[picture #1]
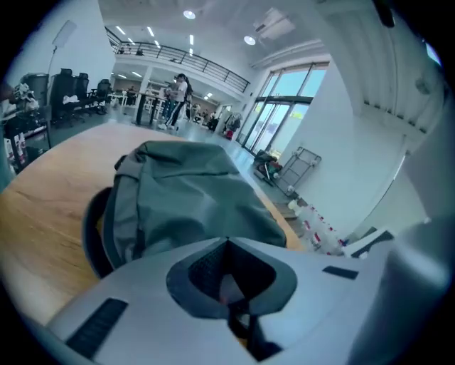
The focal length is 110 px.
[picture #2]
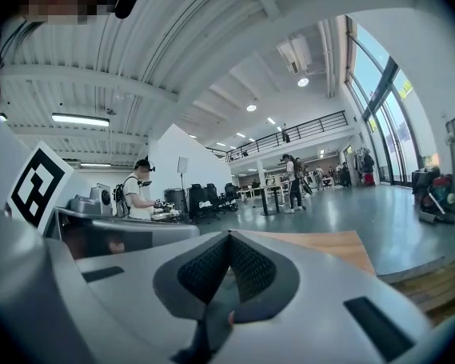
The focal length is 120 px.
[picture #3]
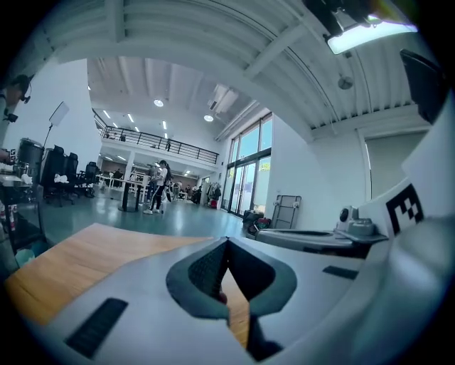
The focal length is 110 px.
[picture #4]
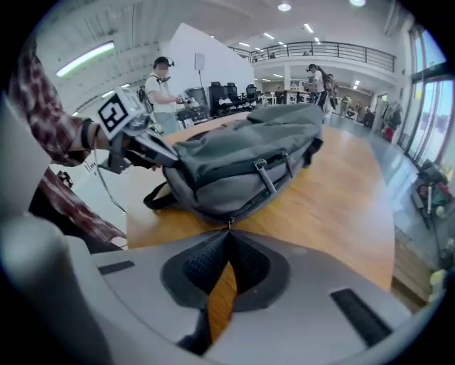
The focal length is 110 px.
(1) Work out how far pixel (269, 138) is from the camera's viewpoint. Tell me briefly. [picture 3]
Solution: Estimated at 12.8 feet.
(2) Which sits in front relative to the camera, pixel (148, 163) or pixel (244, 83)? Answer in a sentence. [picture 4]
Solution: The nearer one is pixel (148, 163).
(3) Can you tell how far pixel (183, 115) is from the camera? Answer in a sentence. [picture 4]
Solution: That's 4.6 feet.
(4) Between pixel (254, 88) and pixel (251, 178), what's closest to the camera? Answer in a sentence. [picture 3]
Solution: Pixel (254, 88) is closer.
